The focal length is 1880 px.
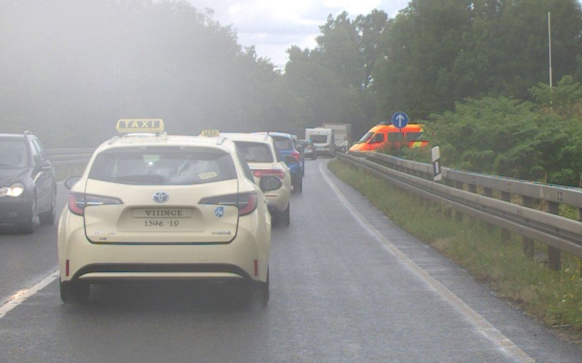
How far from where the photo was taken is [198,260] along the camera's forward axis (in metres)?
14.7

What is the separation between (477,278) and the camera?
63.3 ft

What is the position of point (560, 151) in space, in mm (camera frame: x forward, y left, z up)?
(54440, -7803, 845)

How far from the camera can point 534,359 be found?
41.3ft

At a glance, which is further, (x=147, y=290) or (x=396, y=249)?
(x=396, y=249)

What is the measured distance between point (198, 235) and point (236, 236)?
30cm

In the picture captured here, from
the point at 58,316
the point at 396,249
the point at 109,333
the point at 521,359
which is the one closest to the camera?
the point at 521,359

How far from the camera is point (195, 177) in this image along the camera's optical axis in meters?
16.7

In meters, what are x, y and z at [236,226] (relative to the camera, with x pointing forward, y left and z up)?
(14.80, 0.43, -0.35)

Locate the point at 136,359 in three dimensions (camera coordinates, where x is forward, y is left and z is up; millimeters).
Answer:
(12434, 1019, -1171)

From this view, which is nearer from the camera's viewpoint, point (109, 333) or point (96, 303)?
point (109, 333)

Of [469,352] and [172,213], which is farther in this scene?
[172,213]

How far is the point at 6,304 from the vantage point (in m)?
16.0

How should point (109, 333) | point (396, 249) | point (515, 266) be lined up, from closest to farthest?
1. point (109, 333)
2. point (515, 266)
3. point (396, 249)

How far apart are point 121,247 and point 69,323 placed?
0.71 meters

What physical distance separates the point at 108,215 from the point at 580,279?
5391mm

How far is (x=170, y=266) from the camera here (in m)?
14.7

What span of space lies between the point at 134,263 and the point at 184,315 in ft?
2.25

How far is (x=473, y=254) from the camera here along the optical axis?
2209 centimetres

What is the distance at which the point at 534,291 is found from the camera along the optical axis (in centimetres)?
1730

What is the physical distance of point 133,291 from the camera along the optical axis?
15.0 m

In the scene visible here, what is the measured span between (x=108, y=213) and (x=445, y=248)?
10686mm

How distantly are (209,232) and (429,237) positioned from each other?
1260cm
